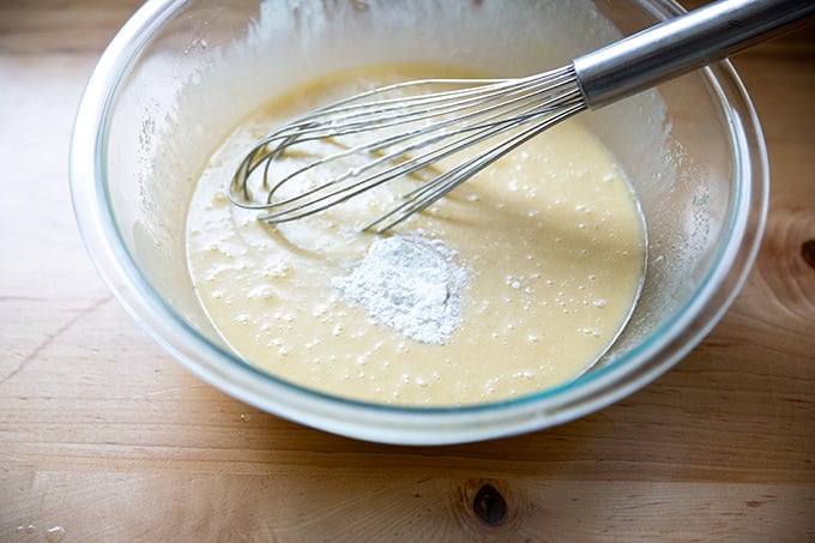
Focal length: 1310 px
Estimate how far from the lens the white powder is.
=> approximately 44.9 centimetres
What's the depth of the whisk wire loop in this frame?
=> approximately 48.3 centimetres
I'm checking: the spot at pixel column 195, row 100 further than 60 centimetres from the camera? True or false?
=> false
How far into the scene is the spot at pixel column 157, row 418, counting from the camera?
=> approximately 42.7 centimetres
